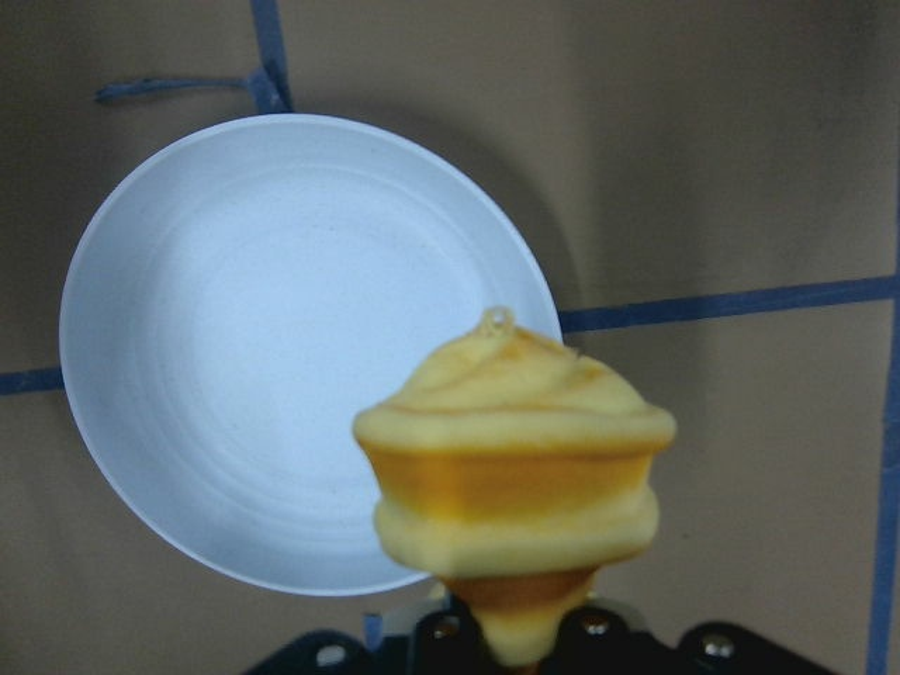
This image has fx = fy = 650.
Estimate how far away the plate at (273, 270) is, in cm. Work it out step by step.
Real span ~ 19.4 cm
Edges: (173, 544), (403, 140)
Span in pixels = sqrt((403 - 173)**2 + (544 - 140)**2) = 465 px
Distance from the camera = focal length * real span / span in pixels = 650 * 19.4 / 465 = 27.1 cm
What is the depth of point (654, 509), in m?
0.130
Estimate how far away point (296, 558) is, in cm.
29.1
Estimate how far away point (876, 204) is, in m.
0.262
